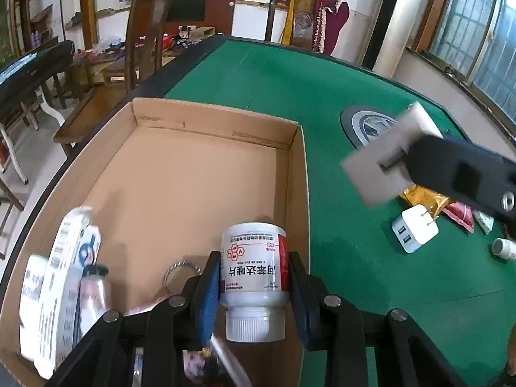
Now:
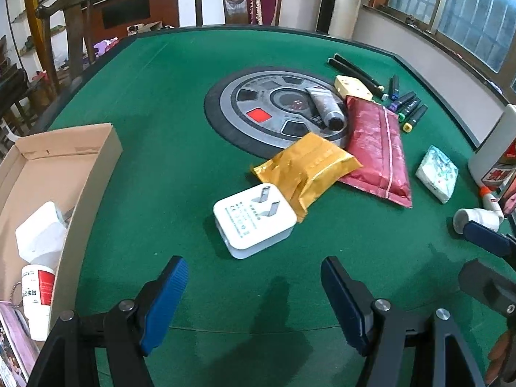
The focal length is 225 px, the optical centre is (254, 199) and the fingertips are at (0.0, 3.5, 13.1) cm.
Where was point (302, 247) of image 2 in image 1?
[433, 249]
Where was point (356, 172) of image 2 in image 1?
[449, 205]
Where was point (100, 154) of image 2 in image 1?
[301, 149]
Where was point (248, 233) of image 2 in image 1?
[419, 236]
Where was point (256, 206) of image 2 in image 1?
[423, 219]
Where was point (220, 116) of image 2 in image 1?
[360, 143]
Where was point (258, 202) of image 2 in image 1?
[421, 216]
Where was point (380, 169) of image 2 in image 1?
[459, 205]
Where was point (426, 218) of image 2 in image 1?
[478, 241]
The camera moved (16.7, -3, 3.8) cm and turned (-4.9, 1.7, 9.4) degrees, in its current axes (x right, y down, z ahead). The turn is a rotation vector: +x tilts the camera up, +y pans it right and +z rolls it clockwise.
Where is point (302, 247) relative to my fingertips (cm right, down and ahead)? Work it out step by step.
In image 1: (433, 249)
Lens distortion: too large to triangulate
Estimated depth ~ 16.8 cm
Right of the camera ~ 3.7 cm
Down from the camera ~ 3.7 cm
Offset = (right, down, depth) - fingertips = (3.7, 3.7, 16.8) - (0.0, 3.5, 13.1) = (3.7, 0.2, 3.7) cm
Is that point where the fingertips would close? no
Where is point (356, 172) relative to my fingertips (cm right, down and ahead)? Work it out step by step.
In image 1: (449, 205)
Lens distortion: too large to triangulate
Estimated depth ~ 19.6 cm
Right of the camera ~ 9.6 cm
Down from the camera ~ -2.6 cm
Offset = (right, down, depth) - fingertips = (9.6, -2.6, 19.6) - (0.0, 3.5, 13.1) = (9.6, -6.1, 6.5) cm
Is that point where the fingertips would close? no
